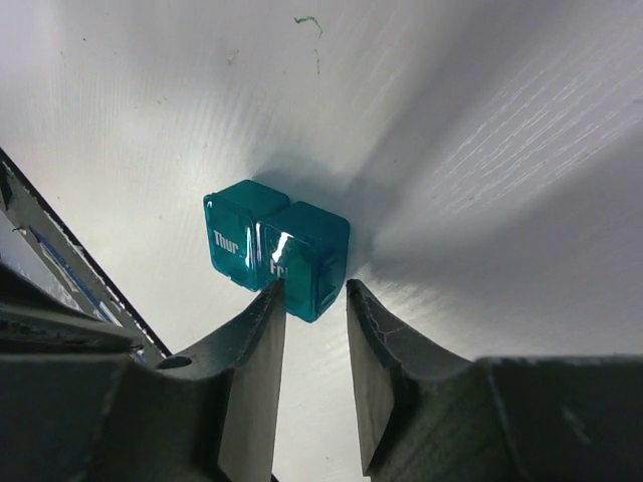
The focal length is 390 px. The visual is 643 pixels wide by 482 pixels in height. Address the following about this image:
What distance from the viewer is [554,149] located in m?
0.10

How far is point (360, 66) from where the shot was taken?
11.6 cm

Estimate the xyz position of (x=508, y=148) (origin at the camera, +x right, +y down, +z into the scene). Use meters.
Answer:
(0.049, -0.024, 0.101)

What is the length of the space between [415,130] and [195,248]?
15.6 centimetres

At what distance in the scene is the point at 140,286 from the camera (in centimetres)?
31.5

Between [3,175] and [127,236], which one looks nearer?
[127,236]

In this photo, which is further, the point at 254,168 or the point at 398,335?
the point at 254,168

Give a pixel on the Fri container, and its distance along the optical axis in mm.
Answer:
(305, 256), 135 mm

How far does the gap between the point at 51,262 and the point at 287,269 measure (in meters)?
0.42

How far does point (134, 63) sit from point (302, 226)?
121mm

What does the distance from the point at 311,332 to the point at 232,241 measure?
0.223 feet

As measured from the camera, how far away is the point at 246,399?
0.226 ft

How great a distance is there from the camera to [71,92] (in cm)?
23.4

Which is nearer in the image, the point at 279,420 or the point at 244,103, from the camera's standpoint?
the point at 244,103

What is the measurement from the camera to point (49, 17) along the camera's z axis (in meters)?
0.21

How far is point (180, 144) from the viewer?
0.19m

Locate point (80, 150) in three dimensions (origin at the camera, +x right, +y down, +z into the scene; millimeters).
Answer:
(-163, -62, 263)

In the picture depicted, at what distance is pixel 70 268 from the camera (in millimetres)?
410
